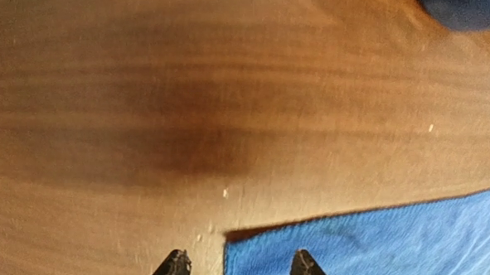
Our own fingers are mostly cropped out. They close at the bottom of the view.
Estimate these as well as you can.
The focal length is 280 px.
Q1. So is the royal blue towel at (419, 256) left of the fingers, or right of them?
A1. right

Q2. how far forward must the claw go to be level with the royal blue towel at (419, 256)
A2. around 3.8 cm

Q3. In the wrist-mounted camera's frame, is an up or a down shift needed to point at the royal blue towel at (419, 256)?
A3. down

